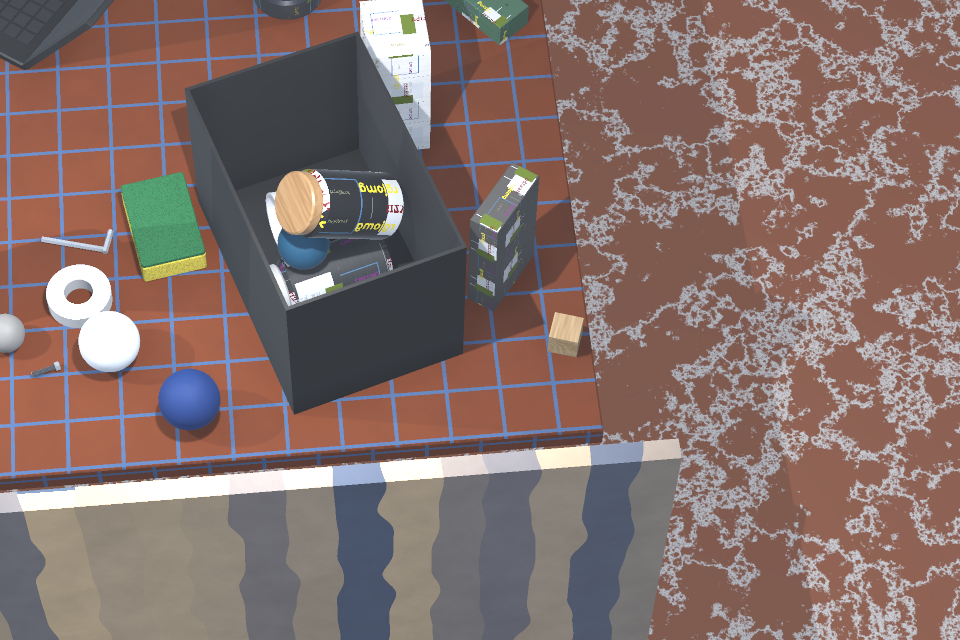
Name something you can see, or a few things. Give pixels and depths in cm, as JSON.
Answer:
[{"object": "jar", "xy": [339, 204], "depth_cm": 281.7}]

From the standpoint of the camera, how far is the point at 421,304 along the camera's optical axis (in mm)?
2809

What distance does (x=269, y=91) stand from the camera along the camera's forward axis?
114.36 inches

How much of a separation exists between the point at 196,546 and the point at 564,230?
2.454ft

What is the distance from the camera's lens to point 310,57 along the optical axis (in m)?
2.884

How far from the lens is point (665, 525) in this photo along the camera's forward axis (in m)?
2.507

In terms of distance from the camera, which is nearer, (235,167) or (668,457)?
(668,457)

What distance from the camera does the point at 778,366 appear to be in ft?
12.156

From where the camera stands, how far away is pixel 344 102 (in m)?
2.981

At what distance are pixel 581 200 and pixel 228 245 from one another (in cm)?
101.0

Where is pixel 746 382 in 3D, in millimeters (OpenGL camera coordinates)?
(370, -87, -3691)

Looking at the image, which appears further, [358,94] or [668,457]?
[358,94]

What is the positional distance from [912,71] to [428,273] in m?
1.434

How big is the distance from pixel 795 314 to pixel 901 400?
195 millimetres

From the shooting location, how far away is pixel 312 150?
303.4 cm

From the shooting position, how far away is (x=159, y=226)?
297.2 centimetres

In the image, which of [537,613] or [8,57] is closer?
[537,613]

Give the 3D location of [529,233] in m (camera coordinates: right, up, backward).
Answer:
(0.055, 0.096, -2.943)
